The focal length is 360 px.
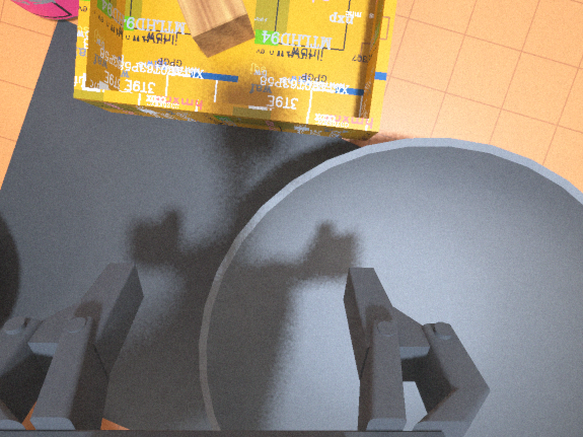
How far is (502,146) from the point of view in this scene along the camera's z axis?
192 millimetres

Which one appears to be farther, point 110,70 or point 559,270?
point 110,70

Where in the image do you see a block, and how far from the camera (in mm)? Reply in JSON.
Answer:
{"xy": [213, 11], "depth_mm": 161}

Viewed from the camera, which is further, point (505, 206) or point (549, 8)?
point (549, 8)

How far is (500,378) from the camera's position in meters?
0.18

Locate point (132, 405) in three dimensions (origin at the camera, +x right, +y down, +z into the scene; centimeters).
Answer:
(-9.5, 11.1, 21.3)

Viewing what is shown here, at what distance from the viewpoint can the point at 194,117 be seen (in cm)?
18.1

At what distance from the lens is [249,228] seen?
136mm

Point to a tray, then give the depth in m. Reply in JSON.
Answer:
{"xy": [281, 67], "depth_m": 0.189}

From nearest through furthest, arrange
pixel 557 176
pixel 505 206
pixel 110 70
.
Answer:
pixel 557 176 < pixel 505 206 < pixel 110 70

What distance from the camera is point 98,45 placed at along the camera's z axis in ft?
0.56

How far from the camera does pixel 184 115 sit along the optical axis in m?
0.18

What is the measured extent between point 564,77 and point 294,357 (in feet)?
0.67

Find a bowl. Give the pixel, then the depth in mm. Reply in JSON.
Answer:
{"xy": [433, 263], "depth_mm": 194}

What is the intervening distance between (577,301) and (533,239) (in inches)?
1.24

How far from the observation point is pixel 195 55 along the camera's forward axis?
0.19 m

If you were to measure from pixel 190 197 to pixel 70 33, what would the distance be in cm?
10.9

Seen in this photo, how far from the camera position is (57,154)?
0.20 m

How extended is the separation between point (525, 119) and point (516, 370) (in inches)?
5.06

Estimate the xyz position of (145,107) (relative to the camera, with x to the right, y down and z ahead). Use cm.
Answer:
(-7.0, -5.2, 17.0)
